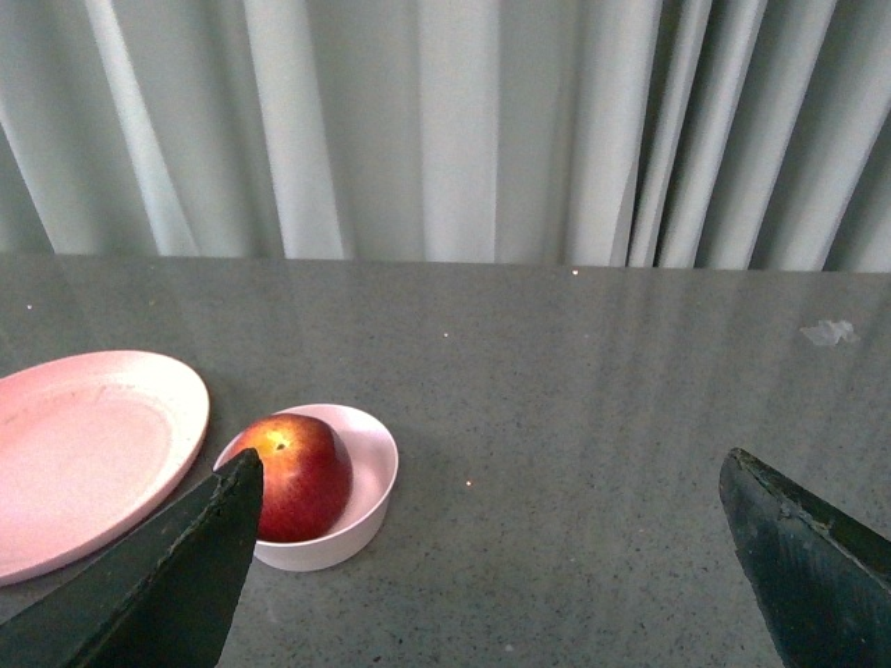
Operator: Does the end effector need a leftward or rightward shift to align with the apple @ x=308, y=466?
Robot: left
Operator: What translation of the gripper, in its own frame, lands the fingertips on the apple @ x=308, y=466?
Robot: left: 0.092 m, down: 0.165 m and forward: 0.176 m
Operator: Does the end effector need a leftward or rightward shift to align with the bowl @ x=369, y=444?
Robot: left
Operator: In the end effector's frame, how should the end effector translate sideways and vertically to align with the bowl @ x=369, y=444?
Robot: left: 0.065 m and down: 0.199 m
